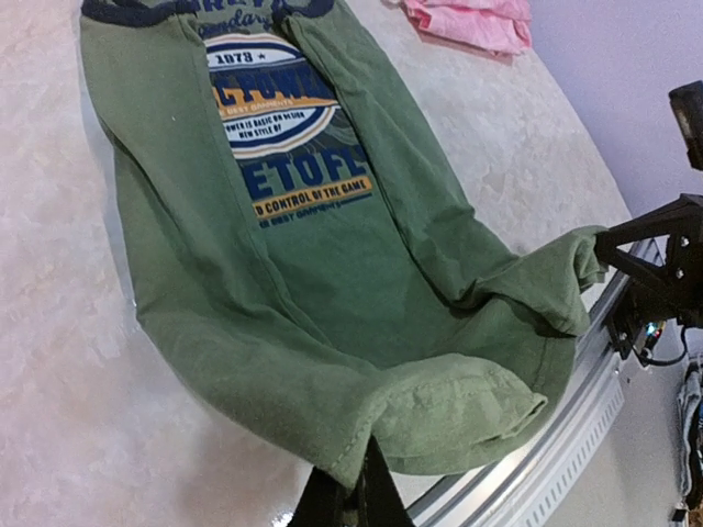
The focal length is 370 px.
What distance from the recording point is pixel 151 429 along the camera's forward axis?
0.185 m

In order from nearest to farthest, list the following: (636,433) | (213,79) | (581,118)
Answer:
1. (213,79)
2. (636,433)
3. (581,118)

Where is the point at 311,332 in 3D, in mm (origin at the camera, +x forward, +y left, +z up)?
(236, 24, -48)

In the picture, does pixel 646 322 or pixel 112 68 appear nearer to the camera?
pixel 112 68

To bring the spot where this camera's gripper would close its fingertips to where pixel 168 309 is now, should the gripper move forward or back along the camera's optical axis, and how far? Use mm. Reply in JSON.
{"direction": "forward", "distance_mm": 106}

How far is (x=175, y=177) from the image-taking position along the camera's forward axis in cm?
22.1

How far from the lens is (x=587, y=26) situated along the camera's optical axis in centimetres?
47.6

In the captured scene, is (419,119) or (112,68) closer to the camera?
(112,68)

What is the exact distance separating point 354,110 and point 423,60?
15.0 centimetres

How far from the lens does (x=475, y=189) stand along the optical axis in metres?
0.351

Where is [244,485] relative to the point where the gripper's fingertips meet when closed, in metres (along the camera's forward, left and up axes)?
(0.104, 0.065, -0.089)

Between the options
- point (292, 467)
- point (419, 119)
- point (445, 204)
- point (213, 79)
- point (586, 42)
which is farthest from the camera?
point (586, 42)

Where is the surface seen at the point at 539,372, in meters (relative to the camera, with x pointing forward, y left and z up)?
(0.198, -0.115, -0.069)

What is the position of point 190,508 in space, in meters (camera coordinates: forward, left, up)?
(0.179, 0.097, -0.153)

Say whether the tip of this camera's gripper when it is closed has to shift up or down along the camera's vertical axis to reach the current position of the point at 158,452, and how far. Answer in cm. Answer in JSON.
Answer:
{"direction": "down", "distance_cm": 6.4}

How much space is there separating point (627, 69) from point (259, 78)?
595 millimetres

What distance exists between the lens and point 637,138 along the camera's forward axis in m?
0.488

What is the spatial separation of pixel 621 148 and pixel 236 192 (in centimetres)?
64.0

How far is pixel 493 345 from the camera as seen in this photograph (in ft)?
0.743

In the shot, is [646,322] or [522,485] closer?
[522,485]

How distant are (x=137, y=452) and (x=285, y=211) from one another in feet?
0.617

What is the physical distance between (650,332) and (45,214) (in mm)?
712

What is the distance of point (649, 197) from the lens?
0.509 metres

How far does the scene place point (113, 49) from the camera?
231 mm

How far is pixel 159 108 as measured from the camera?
0.756ft

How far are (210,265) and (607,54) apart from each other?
686mm

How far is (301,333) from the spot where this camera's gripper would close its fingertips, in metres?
0.131
